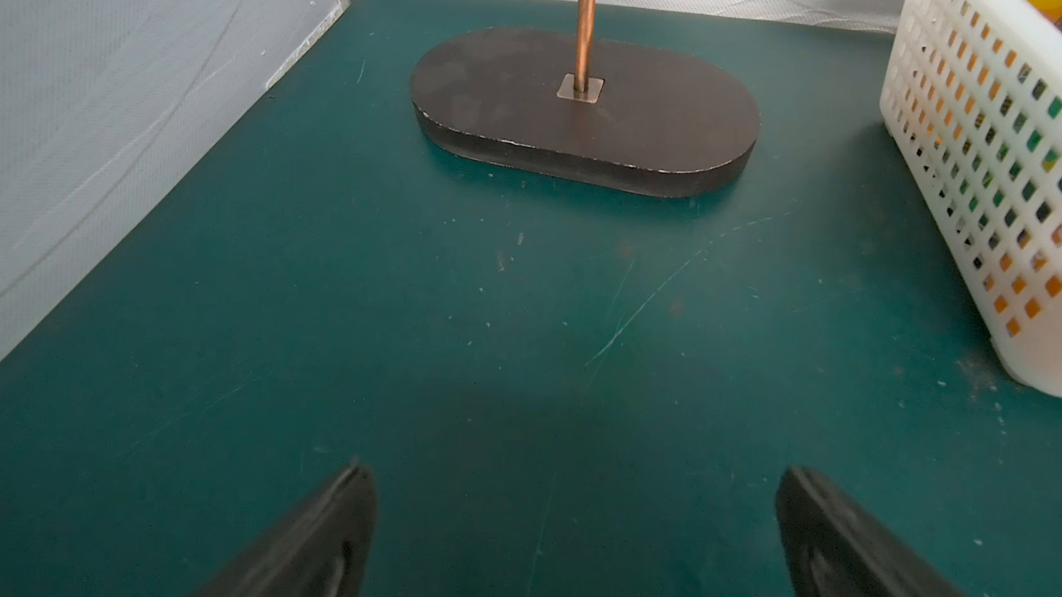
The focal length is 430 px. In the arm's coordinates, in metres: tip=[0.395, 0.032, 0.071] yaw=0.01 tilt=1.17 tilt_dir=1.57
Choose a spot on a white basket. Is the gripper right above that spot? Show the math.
White basket: at (1053, 174)
Going straight down, the gripper lands at: (573, 538)
Error right in the picture: about 0.167 m
Error up in the picture: about 0.093 m
Picture right, in the arm's axes = (cos(yaw), sin(yaw)) = (cos(0.01), sin(0.01)) = (1.000, 0.010)
Picture up, in the arm's axes = (-sin(yaw), cos(yaw)) = (-0.010, 1.000)
Move = error right * picture right + error up * picture up = 0.167 * (1.000, 0.010) + 0.093 * (-0.010, 1.000) = (0.166, 0.095) m
Goal = tip + move = (0.395, 0.032) + (0.166, 0.095) = (0.561, 0.127) m
Length of the move = sqrt(0.166^2 + 0.095^2) = 0.191 m
Lined up (within 0.02 m)? 0.191 >= 0.02, so no
